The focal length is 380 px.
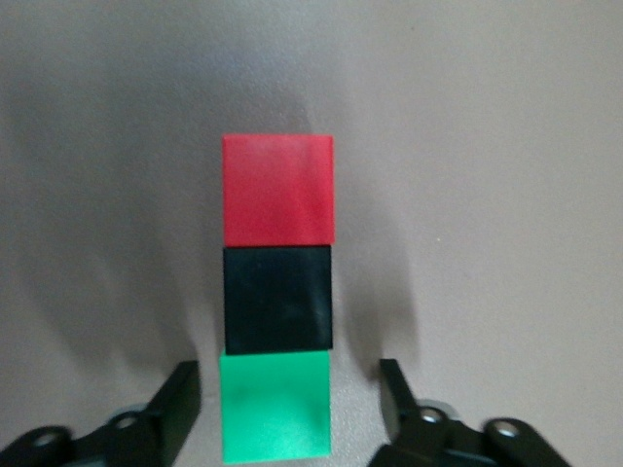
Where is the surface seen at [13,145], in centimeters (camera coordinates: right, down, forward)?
(-11.6, -3.5, 14.4)

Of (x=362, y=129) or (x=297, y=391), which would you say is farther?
(x=362, y=129)

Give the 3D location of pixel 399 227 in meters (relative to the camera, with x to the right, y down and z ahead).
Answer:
(0.036, -0.003, 0.159)

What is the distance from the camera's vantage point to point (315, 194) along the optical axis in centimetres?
11.7

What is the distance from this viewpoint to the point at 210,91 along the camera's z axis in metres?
0.151

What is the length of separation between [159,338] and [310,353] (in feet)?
0.223

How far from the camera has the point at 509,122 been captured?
0.536 ft

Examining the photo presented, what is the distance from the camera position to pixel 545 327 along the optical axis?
16.6 cm

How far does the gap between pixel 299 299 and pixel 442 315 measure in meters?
0.075

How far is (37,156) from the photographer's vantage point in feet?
0.475

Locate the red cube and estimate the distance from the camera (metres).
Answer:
(279, 190), 0.116 metres

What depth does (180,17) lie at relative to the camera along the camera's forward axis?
0.490ft

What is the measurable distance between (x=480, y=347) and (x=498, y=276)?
3.2 centimetres

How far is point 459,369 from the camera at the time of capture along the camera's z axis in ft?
0.530

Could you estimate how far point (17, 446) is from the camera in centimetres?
9.8

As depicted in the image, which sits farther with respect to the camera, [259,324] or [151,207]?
[151,207]

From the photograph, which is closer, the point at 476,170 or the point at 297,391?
the point at 297,391

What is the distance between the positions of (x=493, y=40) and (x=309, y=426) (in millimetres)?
172
